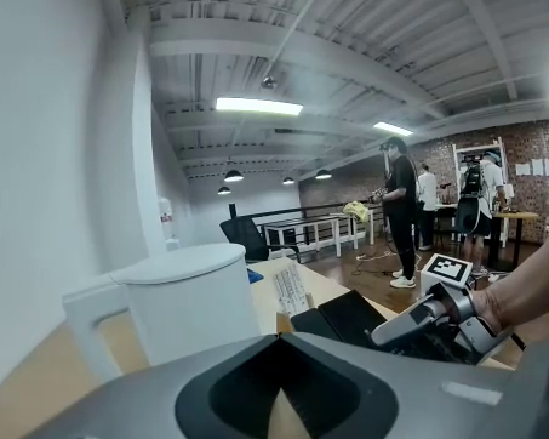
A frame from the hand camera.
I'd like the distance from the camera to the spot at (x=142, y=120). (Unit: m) 1.11 meters
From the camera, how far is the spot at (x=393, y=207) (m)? 1.80 meters
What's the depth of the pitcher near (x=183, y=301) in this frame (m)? 0.12 meters
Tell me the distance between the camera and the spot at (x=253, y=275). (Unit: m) 0.66 meters
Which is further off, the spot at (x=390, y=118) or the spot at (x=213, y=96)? The spot at (x=390, y=118)
